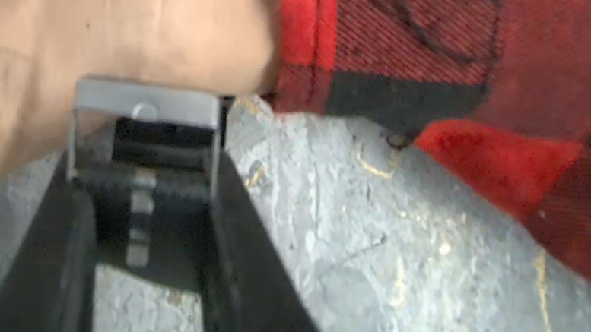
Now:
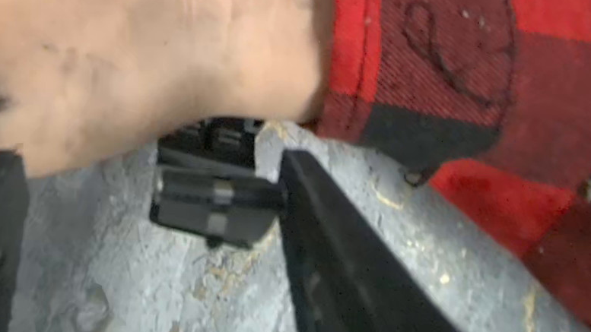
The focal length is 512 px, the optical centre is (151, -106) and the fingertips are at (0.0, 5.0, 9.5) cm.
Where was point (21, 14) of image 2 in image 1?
out of view
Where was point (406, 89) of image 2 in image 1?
[371, 52]
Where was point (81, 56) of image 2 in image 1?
out of view
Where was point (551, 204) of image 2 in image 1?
[553, 161]
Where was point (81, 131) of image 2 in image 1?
out of view
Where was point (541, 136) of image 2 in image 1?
[535, 90]
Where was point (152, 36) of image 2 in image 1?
[73, 20]
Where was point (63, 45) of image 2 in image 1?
out of view
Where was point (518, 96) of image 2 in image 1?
[505, 47]
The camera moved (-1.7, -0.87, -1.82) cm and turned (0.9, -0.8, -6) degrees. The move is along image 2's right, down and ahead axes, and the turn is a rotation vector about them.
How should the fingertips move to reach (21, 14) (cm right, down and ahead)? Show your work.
Match in image 1: out of view, so can't triangulate
Estimated depth ≈ 12.3 cm
Right of the camera ≈ -3.1 cm
Down from the camera ≈ 2.7 cm
From the fingertips = (right, down, depth) − fingertips = (-3.1, 2.7, 12.3) − (0.0, 5.0, 9.5) = (-3.1, -2.3, 2.8) cm
If I closed now, would that point be between the fingertips? no
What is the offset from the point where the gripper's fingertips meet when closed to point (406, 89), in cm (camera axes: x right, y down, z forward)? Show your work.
Match in image 1: (371, 52)
Lens distortion: small
With the camera's turn undone = (371, 52) rotated by (-0.9, 0.8, 6) degrees = (362, 85)
Parallax in x = 362 − 406 = -44 px
Pixels from centre = 362 − 151 = 211 px
Depth = (focal length × move right − pixels from centre × move ahead) / parallax = (512 × (-1.7) − 211 × (-1.82)) / (-44) = (-870.4 − (-384.02)) / (-44) = -486.38 / (-44) = 11.1 cm
Right of the camera ≈ 5.5 cm
Down from the camera ≈ 4.0 cm
From the fingertips = (right, down, depth) − fingertips = (5.5, 4.0, 11.1) − (0.0, 5.0, 9.5) = (5.5, -1.0, 1.6) cm
If I closed now, would that point be between the fingertips? no
